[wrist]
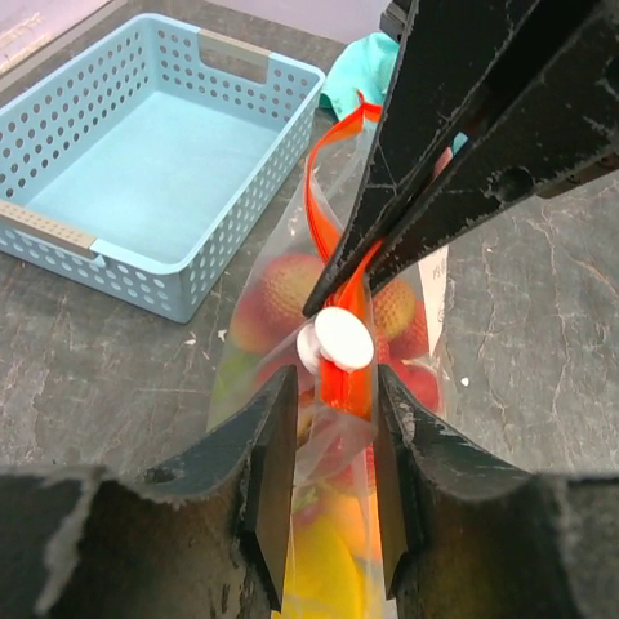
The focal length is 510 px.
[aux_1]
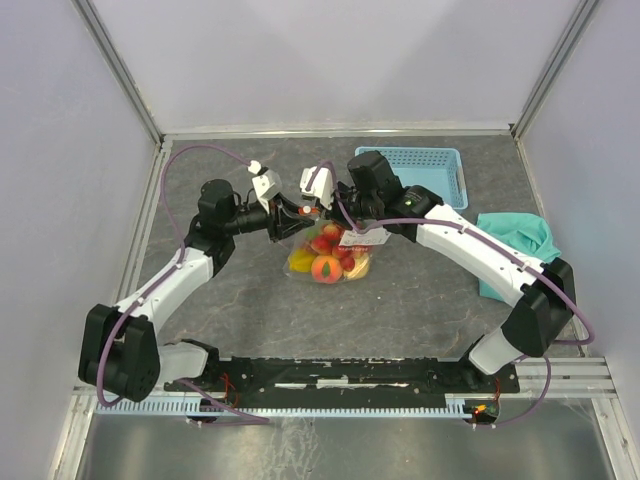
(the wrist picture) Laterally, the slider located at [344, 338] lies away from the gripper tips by 3 mm right.
